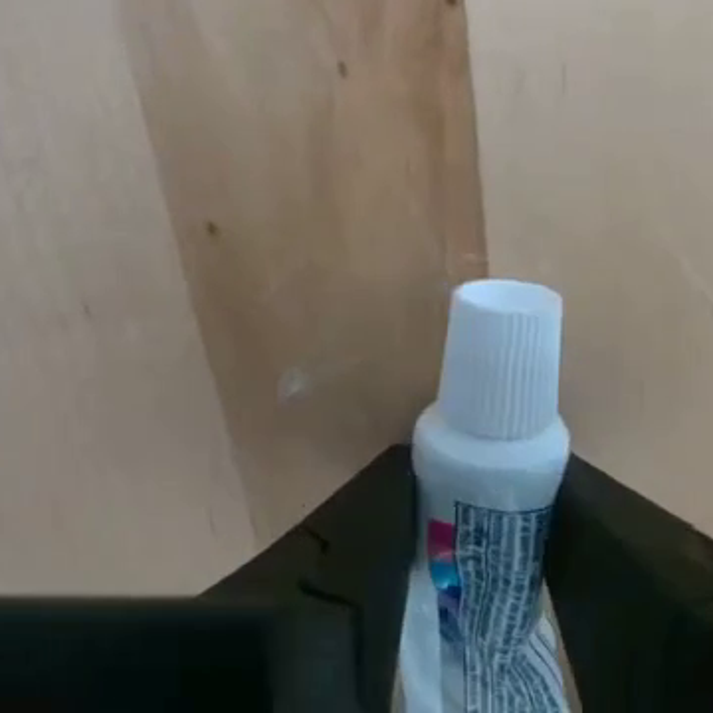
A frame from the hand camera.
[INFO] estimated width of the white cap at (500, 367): 16 mm.
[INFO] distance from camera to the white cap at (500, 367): 85 mm.
